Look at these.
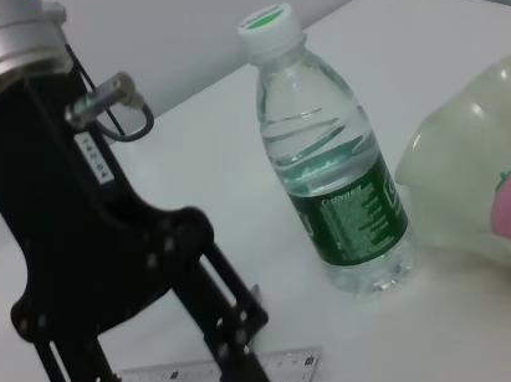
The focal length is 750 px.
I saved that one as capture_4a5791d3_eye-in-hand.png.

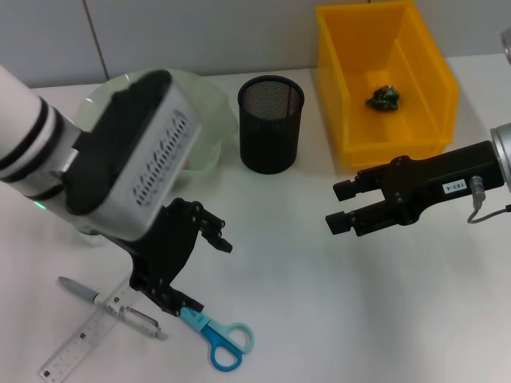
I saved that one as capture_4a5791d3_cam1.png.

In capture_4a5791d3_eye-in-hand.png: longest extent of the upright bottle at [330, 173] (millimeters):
179
